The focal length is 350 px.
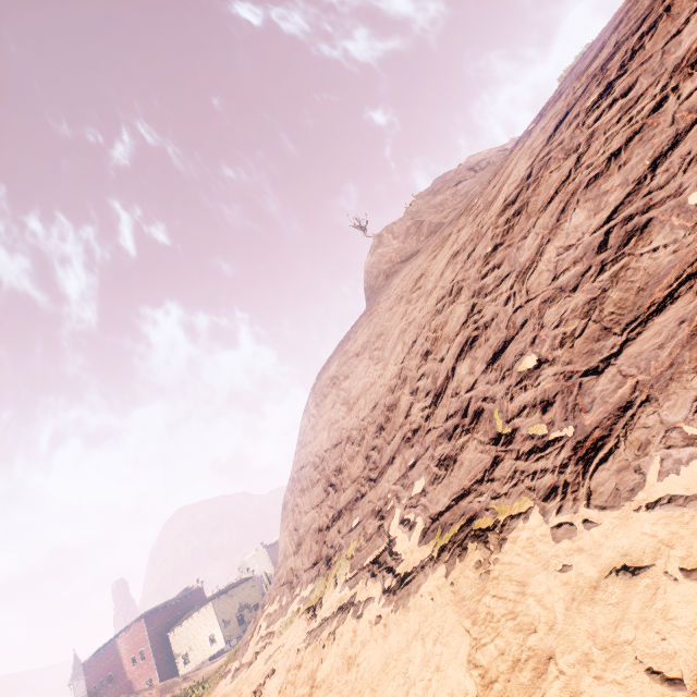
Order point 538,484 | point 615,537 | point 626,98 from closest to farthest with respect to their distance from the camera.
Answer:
point 615,537 < point 538,484 < point 626,98

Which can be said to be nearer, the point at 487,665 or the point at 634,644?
the point at 634,644

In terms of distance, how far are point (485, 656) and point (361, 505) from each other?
7483mm

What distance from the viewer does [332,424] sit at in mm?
15320

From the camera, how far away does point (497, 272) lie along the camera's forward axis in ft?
22.7

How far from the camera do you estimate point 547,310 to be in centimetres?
477

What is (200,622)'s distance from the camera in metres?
52.6

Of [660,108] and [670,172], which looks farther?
[660,108]

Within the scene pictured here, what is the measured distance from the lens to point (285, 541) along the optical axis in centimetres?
1444

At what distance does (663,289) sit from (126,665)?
80229mm

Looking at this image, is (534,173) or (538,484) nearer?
(538,484)

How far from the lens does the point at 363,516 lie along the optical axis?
28.6 feet

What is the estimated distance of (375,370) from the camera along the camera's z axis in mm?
13398

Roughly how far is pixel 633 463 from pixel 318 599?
25.5ft

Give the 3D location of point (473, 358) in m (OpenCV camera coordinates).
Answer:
(2.32, 0.19, 6.47)

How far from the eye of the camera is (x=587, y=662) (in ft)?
5.74

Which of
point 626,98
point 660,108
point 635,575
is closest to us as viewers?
point 635,575

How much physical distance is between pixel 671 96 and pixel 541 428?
4350 mm

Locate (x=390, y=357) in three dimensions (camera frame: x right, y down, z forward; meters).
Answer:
(1.48, 0.33, 12.30)

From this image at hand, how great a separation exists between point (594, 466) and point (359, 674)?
333 cm

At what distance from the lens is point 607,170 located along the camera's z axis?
4.84 m

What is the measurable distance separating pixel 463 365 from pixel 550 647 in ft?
16.8

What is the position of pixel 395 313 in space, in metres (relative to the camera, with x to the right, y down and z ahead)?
(1.85, -1.38, 13.60)
